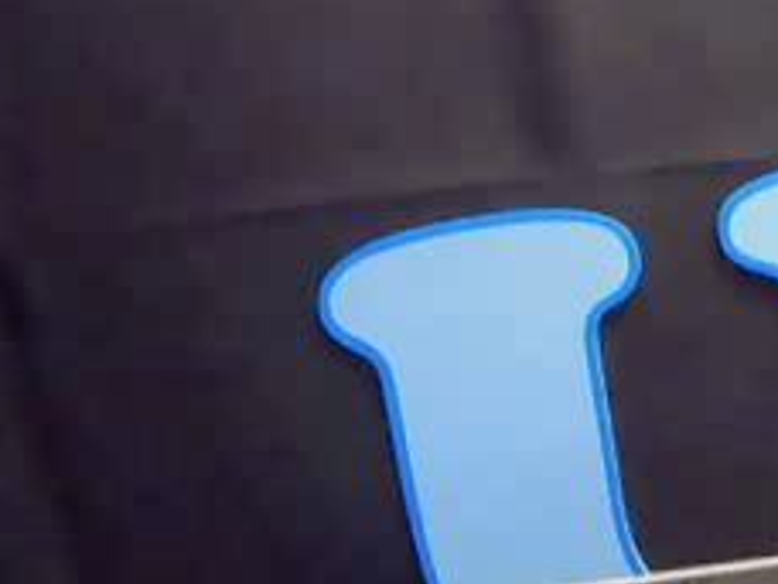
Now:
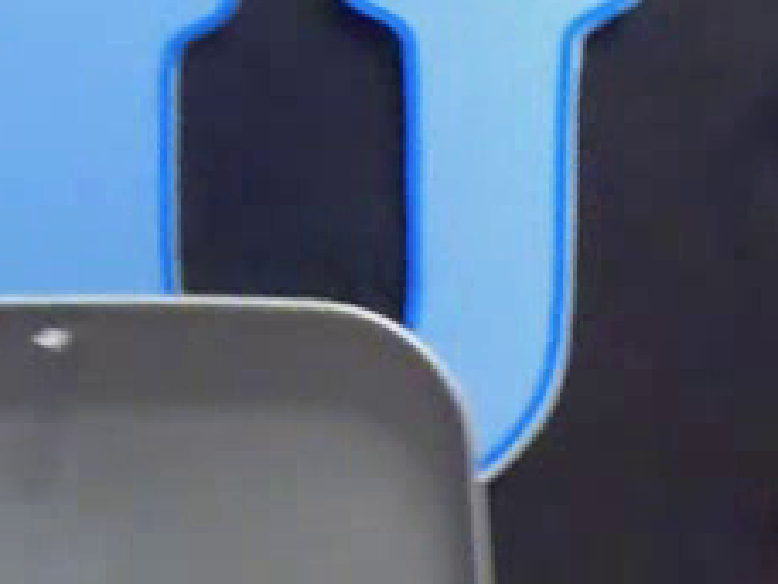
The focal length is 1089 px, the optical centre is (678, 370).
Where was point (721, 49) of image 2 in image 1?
out of view
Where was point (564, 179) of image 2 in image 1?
out of view
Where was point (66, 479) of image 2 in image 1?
out of view
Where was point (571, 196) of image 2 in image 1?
out of view
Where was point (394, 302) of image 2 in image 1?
out of view
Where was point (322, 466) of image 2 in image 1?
out of view
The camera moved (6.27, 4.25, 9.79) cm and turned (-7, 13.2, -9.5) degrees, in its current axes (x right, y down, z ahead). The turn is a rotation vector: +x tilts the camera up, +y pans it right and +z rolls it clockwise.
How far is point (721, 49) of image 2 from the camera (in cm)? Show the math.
Match in image 1: out of view, so can't triangulate
Depth ≈ 47.7 cm
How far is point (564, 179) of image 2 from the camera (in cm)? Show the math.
Match in image 1: out of view, so can't triangulate
Depth ≈ 48.1 cm
